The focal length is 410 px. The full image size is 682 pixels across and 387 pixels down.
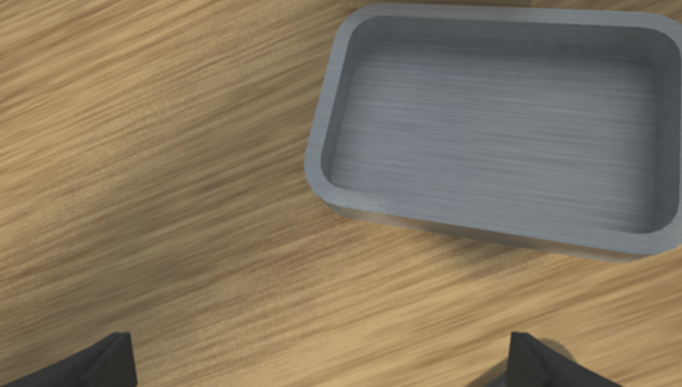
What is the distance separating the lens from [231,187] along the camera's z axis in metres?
0.21

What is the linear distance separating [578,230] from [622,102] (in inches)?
2.72

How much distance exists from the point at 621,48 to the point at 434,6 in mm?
83

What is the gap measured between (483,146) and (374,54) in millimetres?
72

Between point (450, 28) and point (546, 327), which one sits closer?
point (546, 327)

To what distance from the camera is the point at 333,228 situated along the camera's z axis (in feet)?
0.62

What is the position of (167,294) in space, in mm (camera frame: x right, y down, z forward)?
(-82, 48, 197)

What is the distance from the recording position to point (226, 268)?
0.19 m

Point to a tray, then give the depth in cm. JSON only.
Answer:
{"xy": [515, 127], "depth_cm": 18.1}

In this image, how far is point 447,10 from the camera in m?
0.18

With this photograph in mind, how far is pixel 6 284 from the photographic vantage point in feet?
0.71

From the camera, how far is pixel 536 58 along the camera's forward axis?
0.19 metres

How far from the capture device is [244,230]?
0.649 ft

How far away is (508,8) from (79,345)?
0.819 ft

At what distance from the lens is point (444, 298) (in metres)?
0.17

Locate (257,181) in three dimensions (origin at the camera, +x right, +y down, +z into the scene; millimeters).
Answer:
(-41, -6, 204)

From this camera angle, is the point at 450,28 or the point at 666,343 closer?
the point at 666,343
